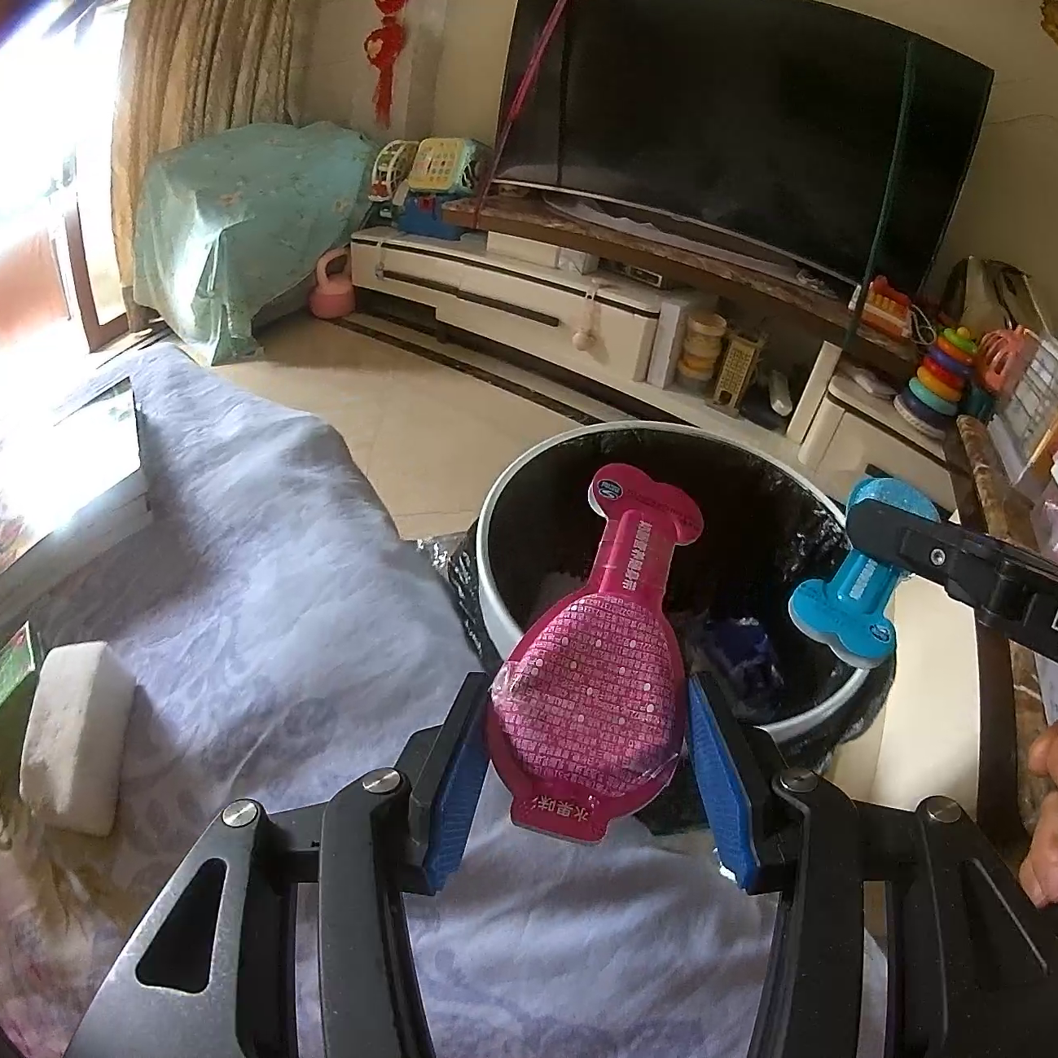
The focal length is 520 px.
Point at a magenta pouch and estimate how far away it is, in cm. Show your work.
Pixel: (590, 700)
Endpoints: (524, 634), (682, 671)
Span in the image = sqrt((682 - 524)^2 + (671 - 634)^2) = 162 px
Physical span ≈ 3.6 cm
Depth = focal length * physical span / span in the image = 520 * 3.6 / 162 = 11.6 cm
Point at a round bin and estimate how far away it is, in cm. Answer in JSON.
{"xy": [771, 534], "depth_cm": 29.2}
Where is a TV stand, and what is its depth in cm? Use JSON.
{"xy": [513, 215], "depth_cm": 105.3}
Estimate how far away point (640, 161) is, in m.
0.958
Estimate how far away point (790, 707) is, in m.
0.235
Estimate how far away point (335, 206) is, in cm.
121.0
